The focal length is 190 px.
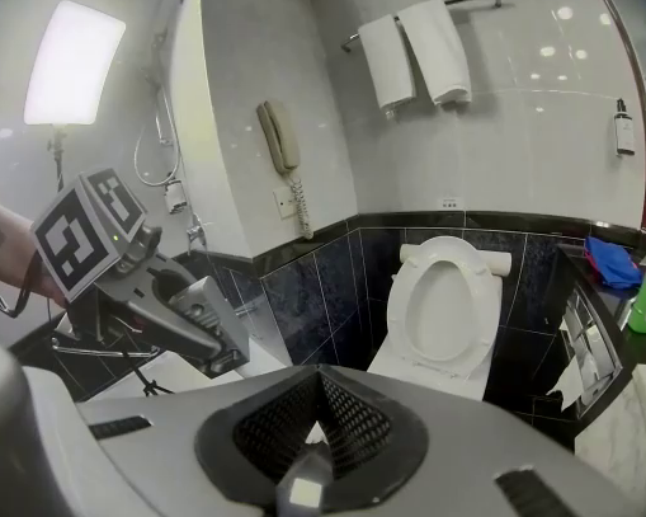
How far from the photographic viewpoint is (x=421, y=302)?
23.33 inches

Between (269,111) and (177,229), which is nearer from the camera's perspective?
(269,111)

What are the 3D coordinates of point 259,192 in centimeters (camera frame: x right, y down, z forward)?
(-17.8, -18.7, 50.9)

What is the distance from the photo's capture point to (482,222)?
1.846 feet

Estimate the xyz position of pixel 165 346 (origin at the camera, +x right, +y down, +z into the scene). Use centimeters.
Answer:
(-14.0, 7.7, 13.1)

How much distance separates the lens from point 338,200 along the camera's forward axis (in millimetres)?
776

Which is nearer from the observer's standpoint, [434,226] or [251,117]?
[251,117]

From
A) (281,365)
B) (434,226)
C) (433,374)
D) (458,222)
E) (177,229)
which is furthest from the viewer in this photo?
(177,229)

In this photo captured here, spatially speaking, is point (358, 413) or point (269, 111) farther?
point (269, 111)

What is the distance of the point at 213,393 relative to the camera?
0.067 metres

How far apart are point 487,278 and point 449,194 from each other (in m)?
0.338

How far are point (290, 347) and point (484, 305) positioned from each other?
0.635 metres

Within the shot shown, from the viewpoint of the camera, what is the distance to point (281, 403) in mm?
71

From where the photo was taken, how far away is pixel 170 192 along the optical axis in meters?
0.673

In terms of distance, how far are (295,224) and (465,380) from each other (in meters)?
0.787

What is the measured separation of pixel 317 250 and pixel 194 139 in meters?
0.573

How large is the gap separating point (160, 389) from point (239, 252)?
2.447 ft

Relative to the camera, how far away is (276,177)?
54.4 cm

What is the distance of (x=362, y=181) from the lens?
2.674 ft

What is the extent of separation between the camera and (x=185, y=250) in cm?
92.9

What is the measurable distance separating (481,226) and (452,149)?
0.954 ft

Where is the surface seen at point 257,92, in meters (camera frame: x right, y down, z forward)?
(-0.195, -0.500, 0.454)

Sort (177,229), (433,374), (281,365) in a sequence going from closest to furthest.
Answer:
(433,374)
(281,365)
(177,229)
